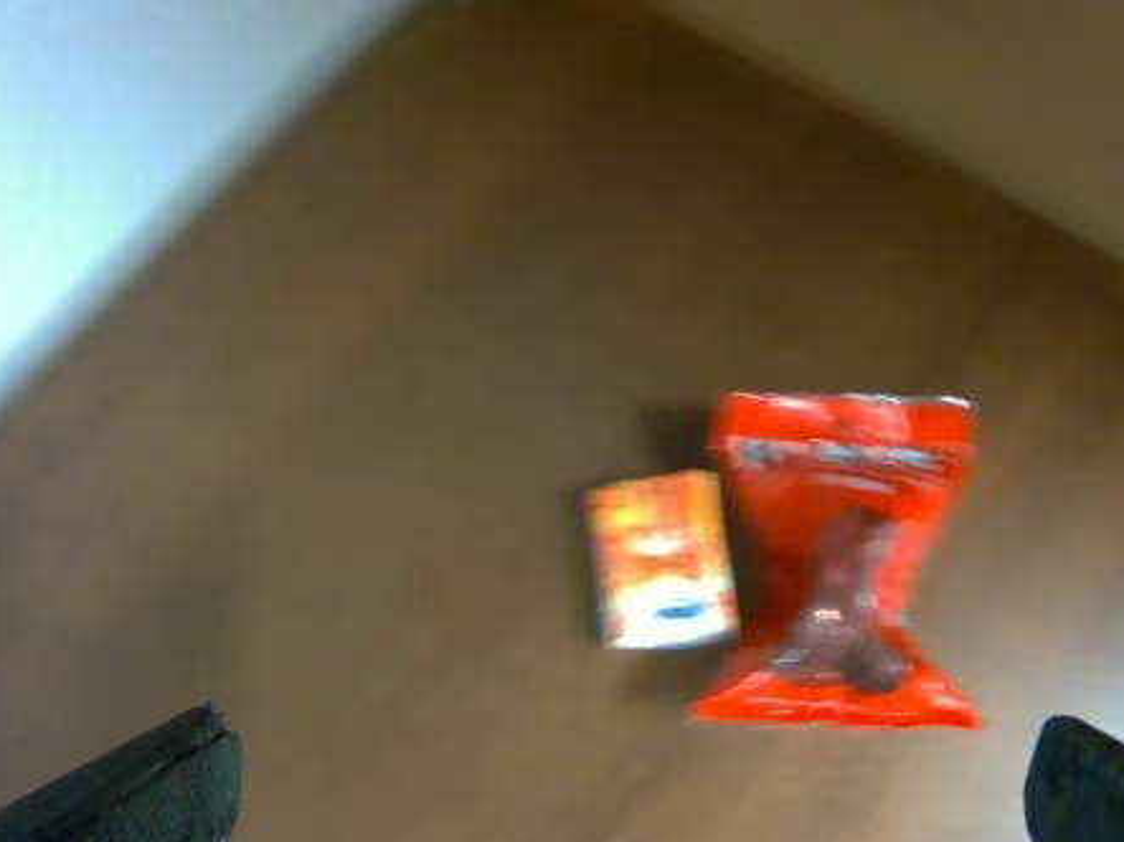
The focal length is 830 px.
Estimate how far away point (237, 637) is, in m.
0.396
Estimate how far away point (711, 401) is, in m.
0.419
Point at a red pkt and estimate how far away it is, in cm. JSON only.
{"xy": [843, 465], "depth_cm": 34.8}
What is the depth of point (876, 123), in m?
0.467
